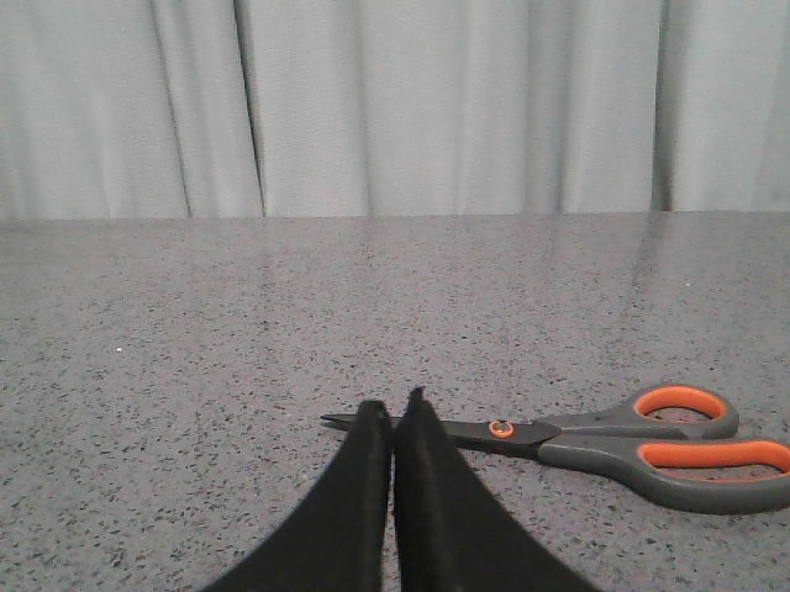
Measured from the fingertips, the whole scissors at [579, 440] is 16.4 centimetres away.
